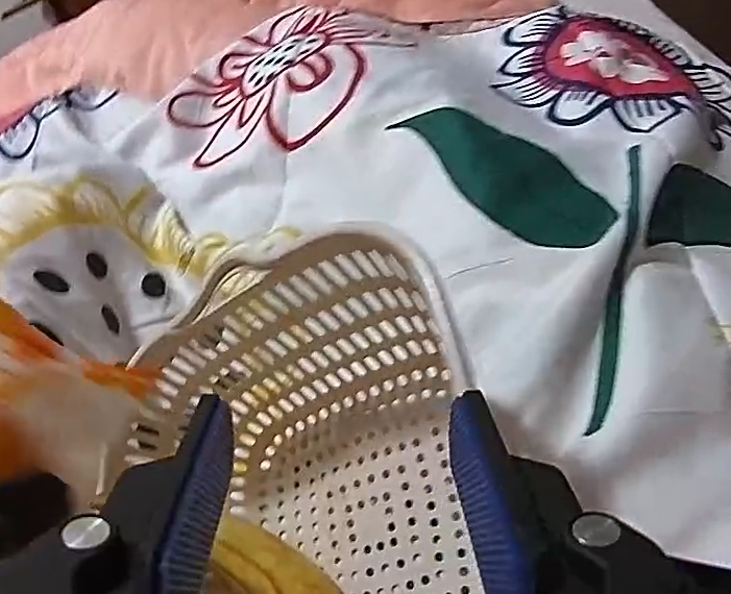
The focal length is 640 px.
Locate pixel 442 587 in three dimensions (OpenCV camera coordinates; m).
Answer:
(0.027, 0.102, 0.208)

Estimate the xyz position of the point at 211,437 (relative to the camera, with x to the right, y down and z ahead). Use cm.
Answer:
(-2.7, 2.5, 10.9)

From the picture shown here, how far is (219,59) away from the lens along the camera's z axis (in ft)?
1.69

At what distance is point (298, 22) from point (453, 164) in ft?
0.88

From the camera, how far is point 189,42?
66.5 cm

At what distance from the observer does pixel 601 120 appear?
1.228ft

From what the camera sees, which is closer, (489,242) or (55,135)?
(489,242)

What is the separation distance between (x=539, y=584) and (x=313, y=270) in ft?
0.56

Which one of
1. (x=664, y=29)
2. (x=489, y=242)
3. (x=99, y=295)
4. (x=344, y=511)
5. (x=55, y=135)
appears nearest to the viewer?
(x=344, y=511)

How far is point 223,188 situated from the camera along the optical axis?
41.0cm

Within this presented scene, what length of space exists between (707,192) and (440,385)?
0.19m

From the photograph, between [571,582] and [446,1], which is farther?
[446,1]

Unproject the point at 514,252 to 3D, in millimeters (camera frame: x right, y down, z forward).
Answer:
(67, -19, 282)

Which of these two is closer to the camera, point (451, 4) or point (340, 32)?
point (340, 32)

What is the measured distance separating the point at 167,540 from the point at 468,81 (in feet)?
1.28

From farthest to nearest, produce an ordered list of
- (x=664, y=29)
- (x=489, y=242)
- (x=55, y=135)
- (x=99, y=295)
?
(x=664, y=29)
(x=55, y=135)
(x=99, y=295)
(x=489, y=242)

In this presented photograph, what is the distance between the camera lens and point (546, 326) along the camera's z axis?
0.25 m

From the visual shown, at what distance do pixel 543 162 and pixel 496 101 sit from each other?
0.08 m

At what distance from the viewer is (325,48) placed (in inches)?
17.69

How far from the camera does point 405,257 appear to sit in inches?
8.00

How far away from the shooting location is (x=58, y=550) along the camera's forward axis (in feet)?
0.24

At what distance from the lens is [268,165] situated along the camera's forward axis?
0.40m

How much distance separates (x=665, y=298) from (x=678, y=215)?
0.06 metres
